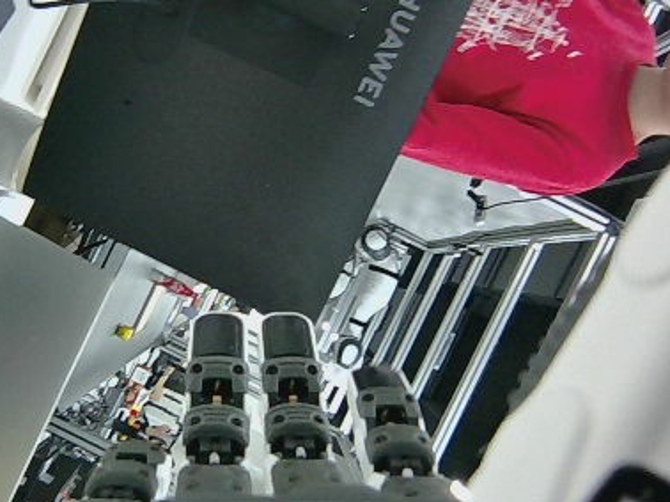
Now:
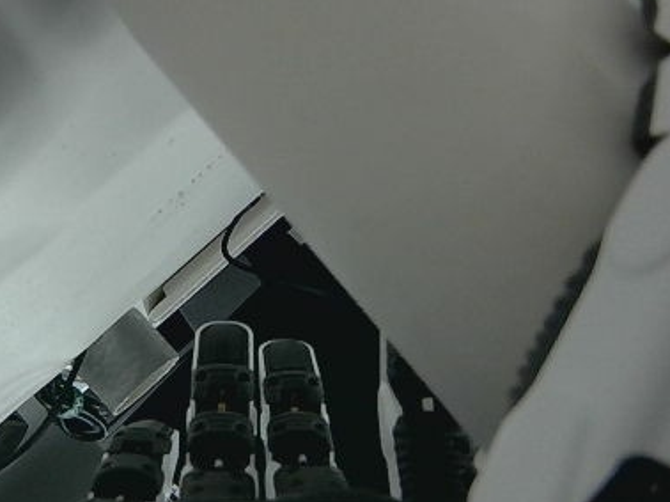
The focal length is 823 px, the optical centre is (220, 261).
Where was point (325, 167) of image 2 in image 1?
out of view
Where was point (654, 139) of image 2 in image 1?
on the gripper
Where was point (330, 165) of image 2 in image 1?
out of view
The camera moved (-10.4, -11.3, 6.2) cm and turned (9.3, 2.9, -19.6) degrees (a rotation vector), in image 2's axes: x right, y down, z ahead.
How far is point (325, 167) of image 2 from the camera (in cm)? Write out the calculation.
Match in image 1: out of view, so can't triangulate
Estimated depth ≈ 11.8 cm
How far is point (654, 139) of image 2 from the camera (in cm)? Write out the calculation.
Match in image 1: it moves with the camera, so can't triangulate
Estimated depth ≈ 8.0 cm
